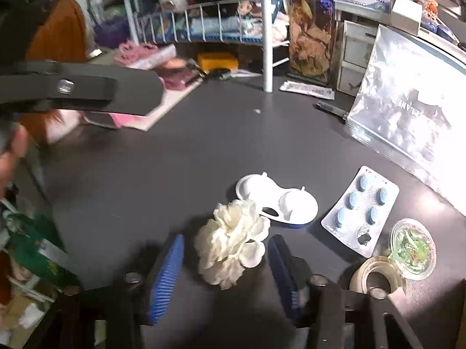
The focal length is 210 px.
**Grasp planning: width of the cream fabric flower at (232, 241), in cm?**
5.5 centimetres

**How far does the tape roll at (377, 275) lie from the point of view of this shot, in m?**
0.106 metres

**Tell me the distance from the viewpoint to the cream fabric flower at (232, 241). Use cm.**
10.8 centimetres

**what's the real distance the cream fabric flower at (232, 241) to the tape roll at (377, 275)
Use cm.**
10.5 centimetres

